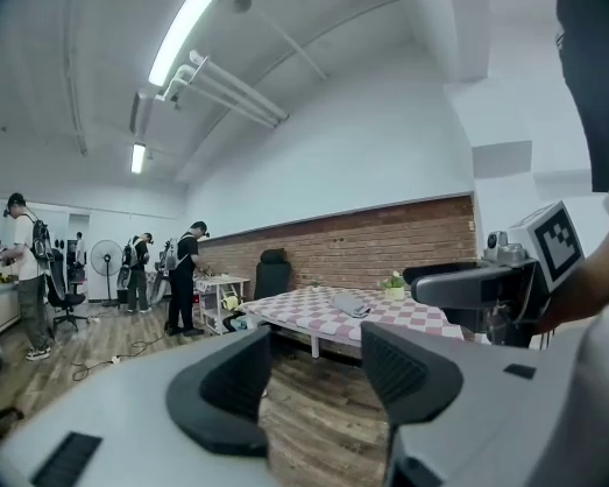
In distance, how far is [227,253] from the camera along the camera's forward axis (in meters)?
2.960

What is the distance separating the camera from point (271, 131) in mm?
2126

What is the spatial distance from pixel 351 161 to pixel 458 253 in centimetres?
112.5

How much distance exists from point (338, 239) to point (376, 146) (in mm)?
890

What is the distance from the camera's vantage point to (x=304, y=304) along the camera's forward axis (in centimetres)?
110.1

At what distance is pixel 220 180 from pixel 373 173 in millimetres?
2809

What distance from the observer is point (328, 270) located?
167.5cm

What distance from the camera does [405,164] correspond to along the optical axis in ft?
3.655

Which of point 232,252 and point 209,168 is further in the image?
point 209,168

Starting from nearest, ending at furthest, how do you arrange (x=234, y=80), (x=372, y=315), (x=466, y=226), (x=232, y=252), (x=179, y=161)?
(x=372, y=315) → (x=466, y=226) → (x=234, y=80) → (x=232, y=252) → (x=179, y=161)

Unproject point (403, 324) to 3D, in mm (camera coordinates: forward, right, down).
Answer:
(653, 420, 352)

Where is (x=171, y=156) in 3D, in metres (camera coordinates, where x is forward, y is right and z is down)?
(3.039, -2.878, -1.832)

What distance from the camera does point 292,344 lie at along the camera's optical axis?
1.978 m

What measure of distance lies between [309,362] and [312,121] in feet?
8.378

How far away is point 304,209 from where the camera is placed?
171.7cm

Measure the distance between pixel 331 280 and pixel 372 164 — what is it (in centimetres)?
109.7

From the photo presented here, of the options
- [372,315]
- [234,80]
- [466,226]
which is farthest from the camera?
[234,80]

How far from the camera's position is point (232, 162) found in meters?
2.757

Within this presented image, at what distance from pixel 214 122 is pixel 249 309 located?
2911 mm

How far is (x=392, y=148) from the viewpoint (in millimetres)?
1169

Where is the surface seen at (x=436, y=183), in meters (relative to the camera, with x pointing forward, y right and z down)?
(0.987, 0.904, -0.410)

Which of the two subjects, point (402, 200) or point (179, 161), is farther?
point (179, 161)
